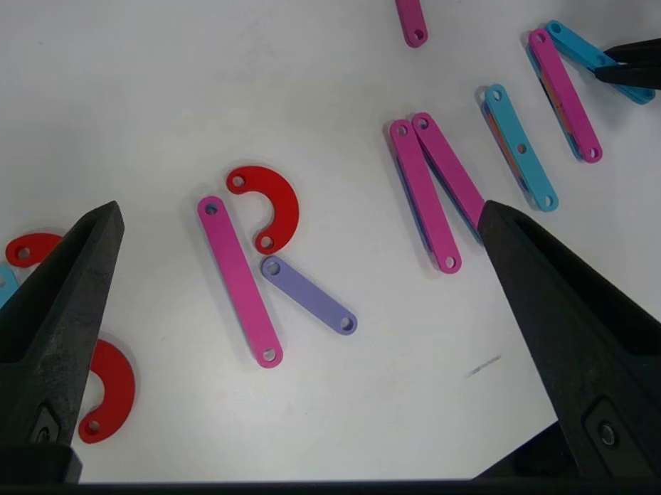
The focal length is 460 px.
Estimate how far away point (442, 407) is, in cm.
36.7
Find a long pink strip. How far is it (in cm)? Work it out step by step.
Location: (413, 166)
Opposite edges: (396, 121), (451, 273)
Size in the image = √((451 - 396)² + (273 - 121)²) = 162 px
Real size ≈ 12.9 cm
Distance = focal length · real size / size in the image = 460 · 12.9 / 162 = 36.6 cm
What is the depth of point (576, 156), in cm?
41.2
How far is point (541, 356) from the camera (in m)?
0.098
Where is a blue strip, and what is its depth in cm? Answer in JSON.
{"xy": [572, 45], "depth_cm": 40.8}
